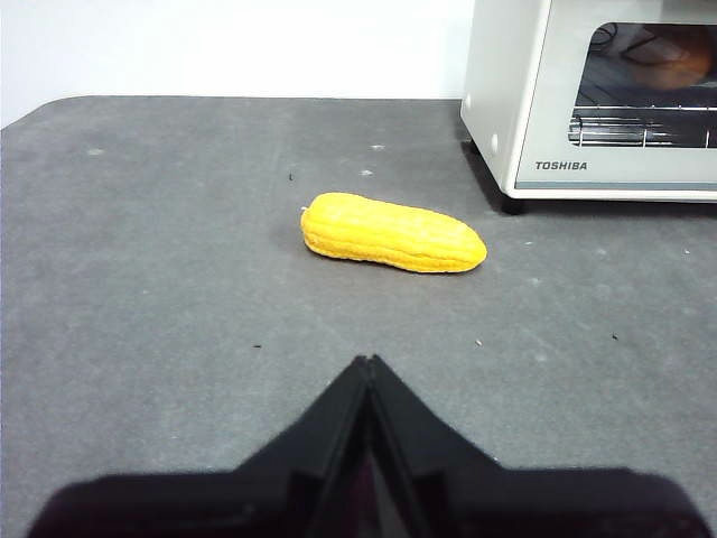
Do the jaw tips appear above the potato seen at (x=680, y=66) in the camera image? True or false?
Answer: false
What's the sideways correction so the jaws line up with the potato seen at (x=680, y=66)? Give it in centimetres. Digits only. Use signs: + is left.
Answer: -22.2
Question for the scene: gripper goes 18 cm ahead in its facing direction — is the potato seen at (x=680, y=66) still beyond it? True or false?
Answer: true
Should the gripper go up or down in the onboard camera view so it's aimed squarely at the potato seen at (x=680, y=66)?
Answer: up
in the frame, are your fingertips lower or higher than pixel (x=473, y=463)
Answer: higher
